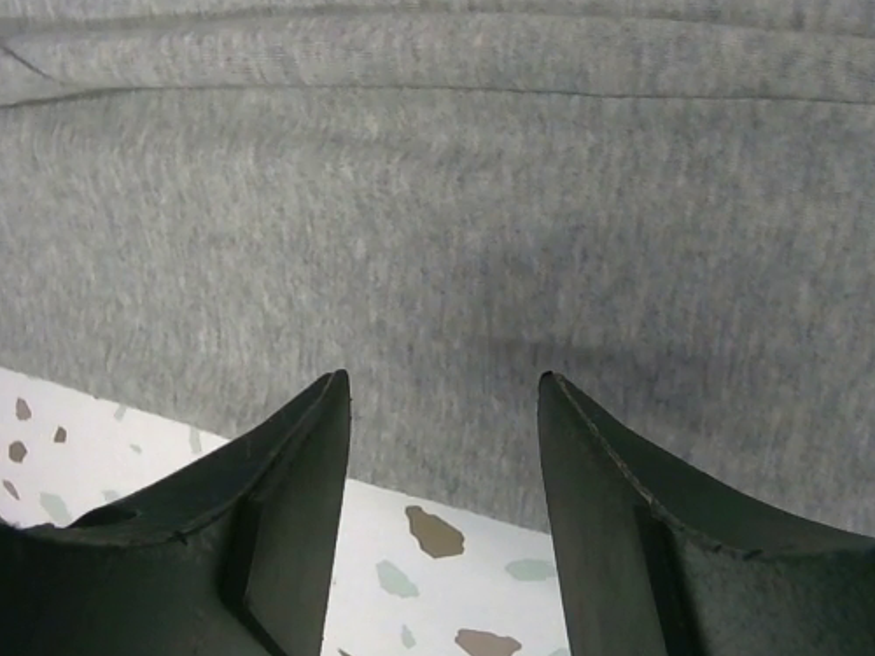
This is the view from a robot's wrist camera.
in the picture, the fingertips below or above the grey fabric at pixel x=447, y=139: Below.
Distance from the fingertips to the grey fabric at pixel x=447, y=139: 2.3 inches.
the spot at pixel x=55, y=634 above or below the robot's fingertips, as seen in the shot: Below.
